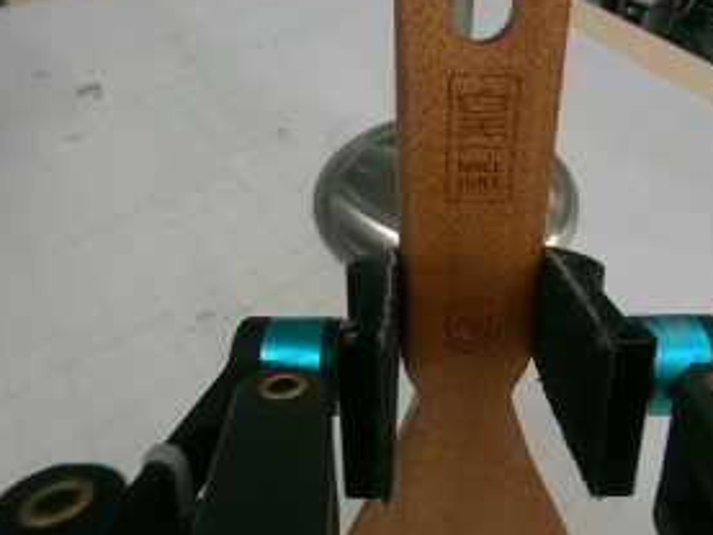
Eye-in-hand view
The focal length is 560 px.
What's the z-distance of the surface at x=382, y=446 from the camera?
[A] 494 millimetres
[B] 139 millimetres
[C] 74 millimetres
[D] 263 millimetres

C

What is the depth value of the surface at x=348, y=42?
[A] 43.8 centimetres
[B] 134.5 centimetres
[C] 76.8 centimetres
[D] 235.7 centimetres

A

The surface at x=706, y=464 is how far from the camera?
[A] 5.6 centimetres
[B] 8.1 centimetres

A

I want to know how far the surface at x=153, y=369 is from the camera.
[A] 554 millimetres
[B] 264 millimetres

B

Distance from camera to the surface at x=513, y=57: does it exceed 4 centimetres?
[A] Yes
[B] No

A

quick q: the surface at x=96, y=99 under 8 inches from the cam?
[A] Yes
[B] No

B

